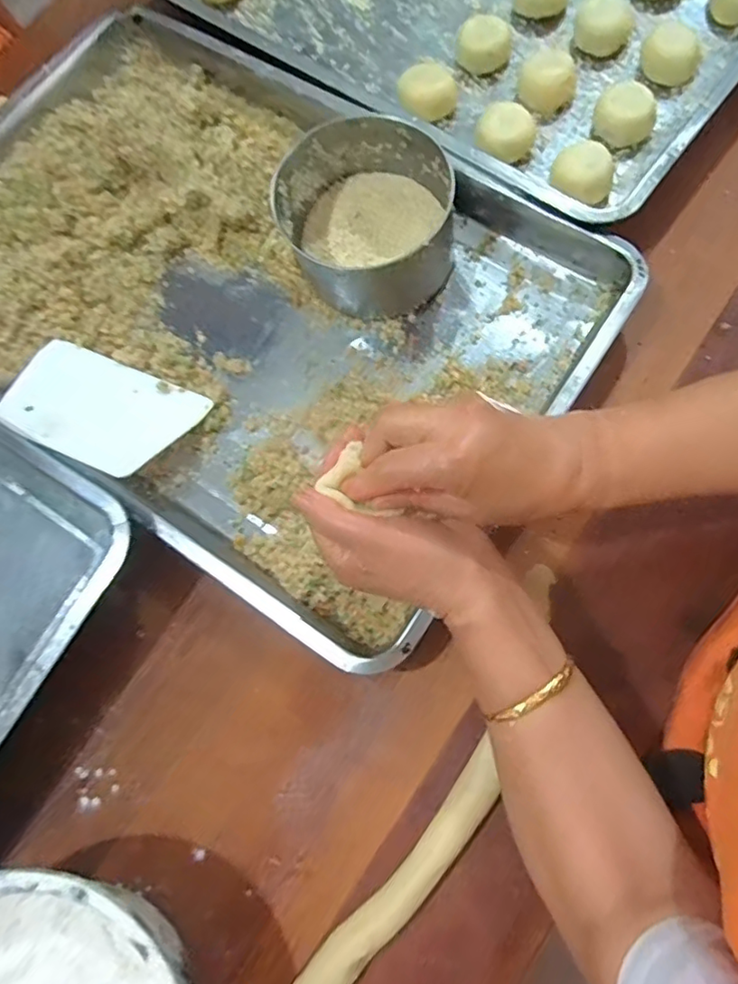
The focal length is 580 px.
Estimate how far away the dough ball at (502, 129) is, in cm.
52.0
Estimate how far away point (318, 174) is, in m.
0.45
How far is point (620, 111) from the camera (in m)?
0.50
